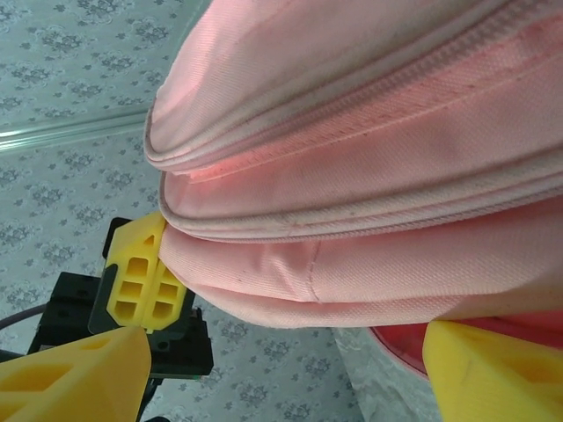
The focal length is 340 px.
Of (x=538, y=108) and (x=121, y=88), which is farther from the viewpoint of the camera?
(x=121, y=88)

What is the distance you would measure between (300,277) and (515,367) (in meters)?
0.054

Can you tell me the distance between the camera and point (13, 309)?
577mm

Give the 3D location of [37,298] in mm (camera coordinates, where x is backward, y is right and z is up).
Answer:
(-589, -425, -151)

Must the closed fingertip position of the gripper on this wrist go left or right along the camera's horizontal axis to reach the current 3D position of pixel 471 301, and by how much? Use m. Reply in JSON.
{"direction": "right", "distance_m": 0.042}

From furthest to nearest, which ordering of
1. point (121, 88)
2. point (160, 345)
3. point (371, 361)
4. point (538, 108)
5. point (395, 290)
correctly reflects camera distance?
1. point (121, 88)
2. point (371, 361)
3. point (160, 345)
4. point (395, 290)
5. point (538, 108)

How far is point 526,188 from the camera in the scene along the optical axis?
65 mm

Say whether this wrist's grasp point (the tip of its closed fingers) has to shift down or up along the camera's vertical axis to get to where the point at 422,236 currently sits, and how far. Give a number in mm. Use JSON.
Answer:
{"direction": "up", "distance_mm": 30}

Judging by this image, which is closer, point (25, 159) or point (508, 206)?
point (508, 206)

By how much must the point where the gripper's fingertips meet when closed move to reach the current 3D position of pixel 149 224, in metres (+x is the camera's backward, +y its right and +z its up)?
(-0.095, -0.074, 0.028)

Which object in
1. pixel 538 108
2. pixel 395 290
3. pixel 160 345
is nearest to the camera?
pixel 538 108

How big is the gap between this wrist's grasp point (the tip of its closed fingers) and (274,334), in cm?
58.4

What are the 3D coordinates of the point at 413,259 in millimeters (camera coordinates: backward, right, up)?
(-81, 31, -11)

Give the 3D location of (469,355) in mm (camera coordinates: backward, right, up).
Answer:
(-73, 40, -31)

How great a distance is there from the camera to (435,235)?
0.263ft

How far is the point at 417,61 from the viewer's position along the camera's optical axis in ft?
0.225

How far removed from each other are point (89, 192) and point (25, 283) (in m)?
0.190

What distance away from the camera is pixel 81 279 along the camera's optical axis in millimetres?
227

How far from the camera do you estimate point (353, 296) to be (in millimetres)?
92

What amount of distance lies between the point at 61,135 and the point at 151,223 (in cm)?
61.8

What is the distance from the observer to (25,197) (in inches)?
24.81

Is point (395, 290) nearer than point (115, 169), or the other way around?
point (395, 290)

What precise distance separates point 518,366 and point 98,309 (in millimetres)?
182

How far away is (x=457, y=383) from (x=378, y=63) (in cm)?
7.4

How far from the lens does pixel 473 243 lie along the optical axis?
0.075m

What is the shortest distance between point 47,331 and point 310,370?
530 mm

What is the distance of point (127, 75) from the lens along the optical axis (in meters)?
0.612
